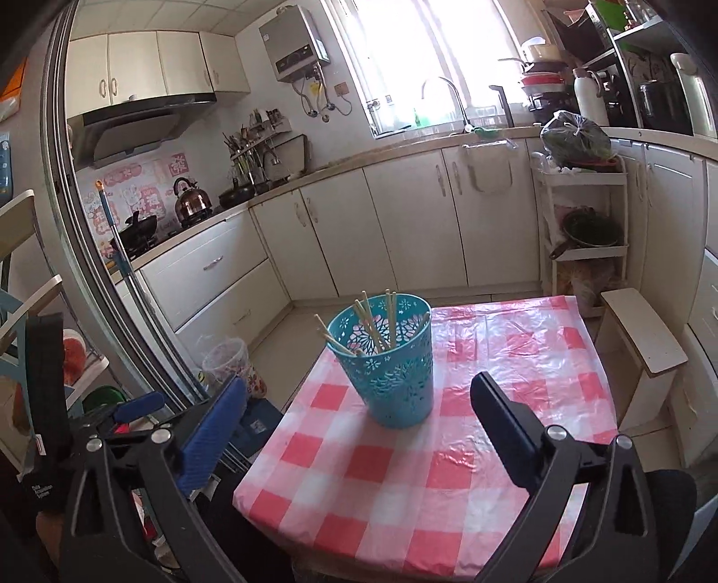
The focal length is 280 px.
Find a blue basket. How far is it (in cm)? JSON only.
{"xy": [392, 381], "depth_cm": 30.9}
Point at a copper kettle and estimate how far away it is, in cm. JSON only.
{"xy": [193, 203], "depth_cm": 136.1}
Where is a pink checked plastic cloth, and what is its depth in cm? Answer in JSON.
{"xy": [425, 501], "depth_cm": 25.5}
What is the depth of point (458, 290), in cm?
133.5
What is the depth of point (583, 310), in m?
0.820
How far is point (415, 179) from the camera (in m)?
1.112
